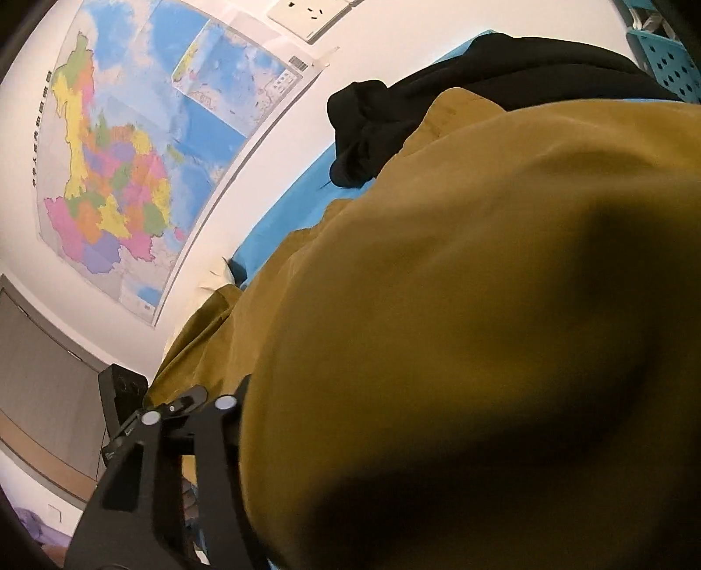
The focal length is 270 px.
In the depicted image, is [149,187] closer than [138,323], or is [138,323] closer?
[149,187]

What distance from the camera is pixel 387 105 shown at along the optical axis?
0.250 meters

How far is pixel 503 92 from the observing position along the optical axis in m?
0.149

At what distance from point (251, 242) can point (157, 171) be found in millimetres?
251

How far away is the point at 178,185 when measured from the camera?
413 mm

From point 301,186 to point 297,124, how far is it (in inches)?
4.08

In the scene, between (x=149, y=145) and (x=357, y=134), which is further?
(x=149, y=145)

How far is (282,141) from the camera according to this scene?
0.372m

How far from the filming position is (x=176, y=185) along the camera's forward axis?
1.356 ft

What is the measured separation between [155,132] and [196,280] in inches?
15.00

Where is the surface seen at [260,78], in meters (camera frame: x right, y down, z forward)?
(-0.131, -0.308, 0.291)

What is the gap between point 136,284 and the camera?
0.617 meters

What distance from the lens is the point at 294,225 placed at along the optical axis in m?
0.448

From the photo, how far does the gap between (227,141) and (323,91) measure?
17.7 centimetres

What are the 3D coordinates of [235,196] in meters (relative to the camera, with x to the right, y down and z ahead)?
(-0.210, -0.167, 0.443)

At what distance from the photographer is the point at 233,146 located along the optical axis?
0.372 meters
